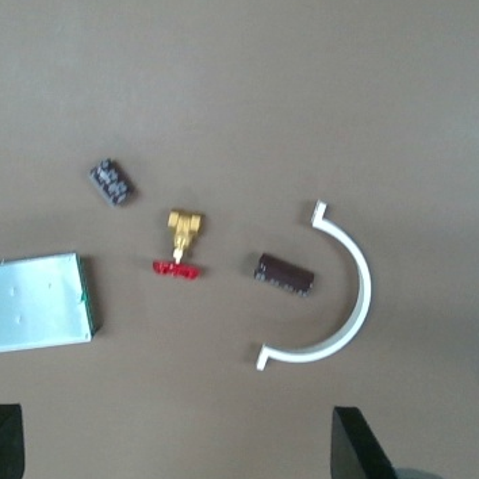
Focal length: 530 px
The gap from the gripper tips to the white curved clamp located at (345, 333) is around 17 in.
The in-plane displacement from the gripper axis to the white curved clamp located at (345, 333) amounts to 6 in right and 3 in down.
